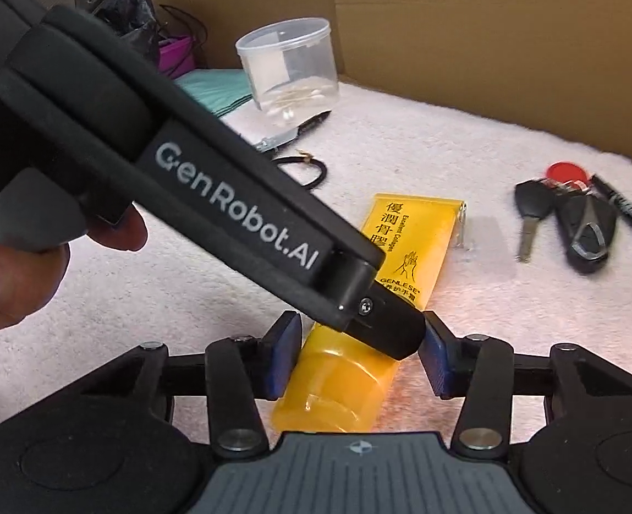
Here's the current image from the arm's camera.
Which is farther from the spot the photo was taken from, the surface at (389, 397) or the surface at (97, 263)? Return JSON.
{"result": "surface at (97, 263)"}
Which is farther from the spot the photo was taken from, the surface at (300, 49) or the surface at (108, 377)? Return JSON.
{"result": "surface at (300, 49)"}
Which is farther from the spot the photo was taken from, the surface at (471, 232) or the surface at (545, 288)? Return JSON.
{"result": "surface at (471, 232)"}
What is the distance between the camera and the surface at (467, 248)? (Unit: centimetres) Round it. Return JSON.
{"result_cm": 22}
